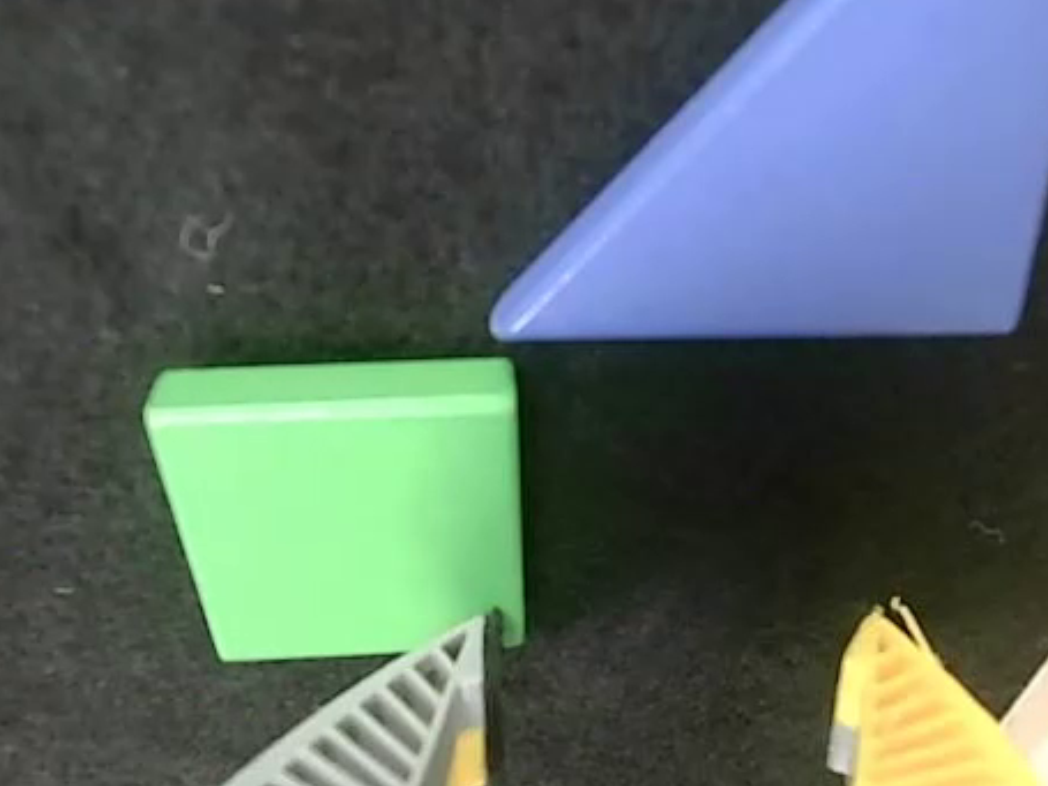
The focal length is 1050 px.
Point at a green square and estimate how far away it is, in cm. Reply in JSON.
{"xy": [335, 508], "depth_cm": 10.8}
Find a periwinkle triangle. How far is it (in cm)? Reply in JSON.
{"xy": [830, 183], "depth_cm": 8.8}
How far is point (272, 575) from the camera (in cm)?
11.3
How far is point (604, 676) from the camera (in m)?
0.132
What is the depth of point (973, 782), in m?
0.092
